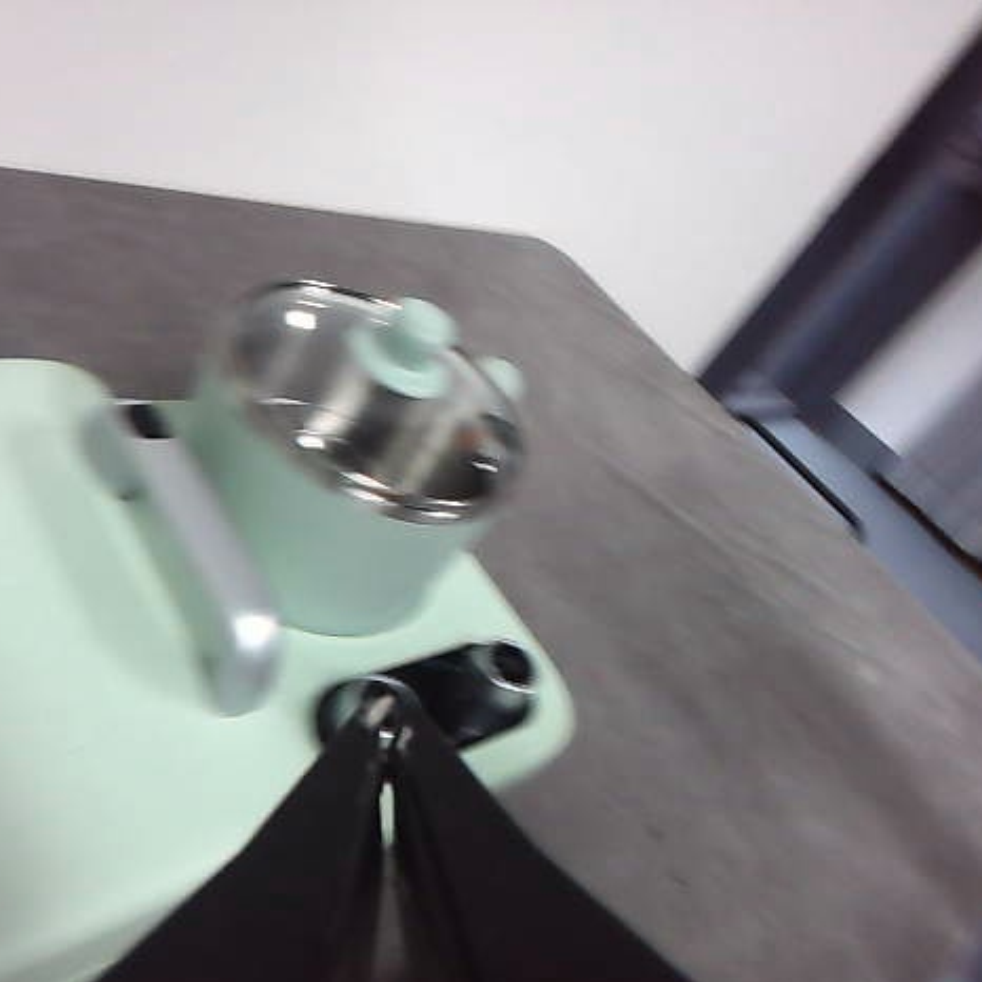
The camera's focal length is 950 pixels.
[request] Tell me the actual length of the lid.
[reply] 14.8 cm
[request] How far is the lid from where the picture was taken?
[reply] 43.0 cm
